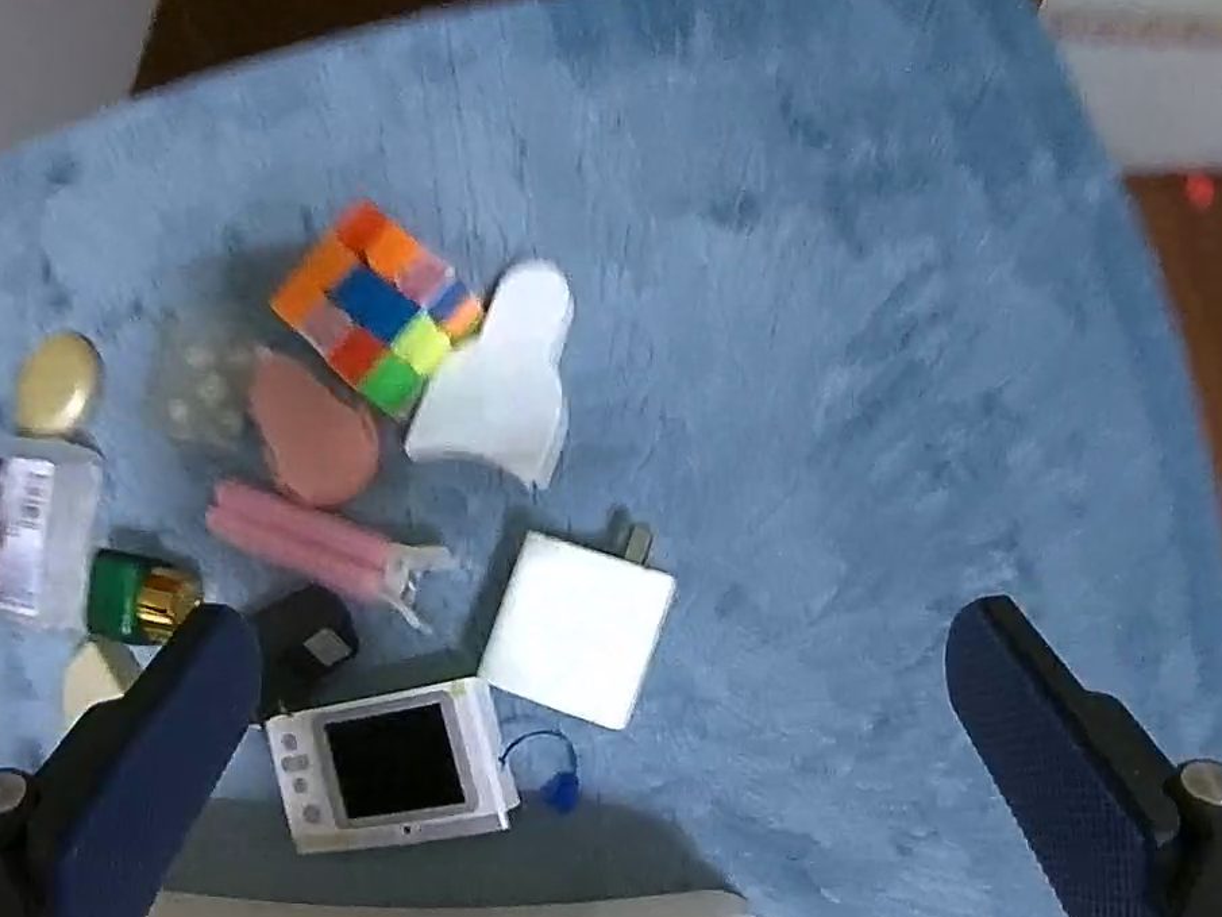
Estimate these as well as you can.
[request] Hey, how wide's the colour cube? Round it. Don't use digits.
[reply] Six centimetres.
